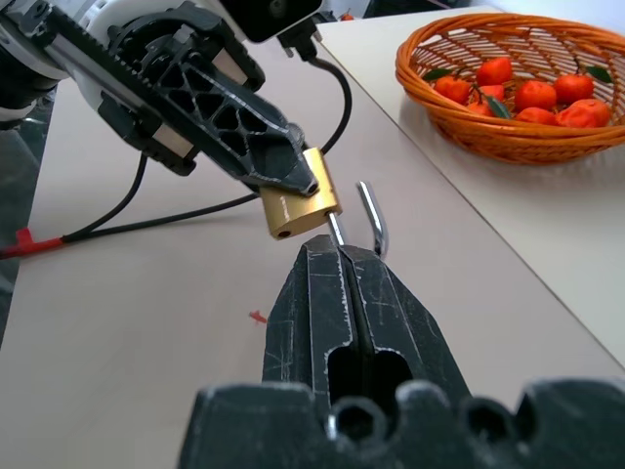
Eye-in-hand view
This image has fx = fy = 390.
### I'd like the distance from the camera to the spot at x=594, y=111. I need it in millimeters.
around 397mm

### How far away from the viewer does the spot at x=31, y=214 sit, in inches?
around 13.1in

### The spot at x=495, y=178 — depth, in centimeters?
around 39.1cm

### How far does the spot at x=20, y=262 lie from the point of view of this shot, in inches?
around 11.7in

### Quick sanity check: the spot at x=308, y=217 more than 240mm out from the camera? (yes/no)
no

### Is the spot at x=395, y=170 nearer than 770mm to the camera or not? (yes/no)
yes

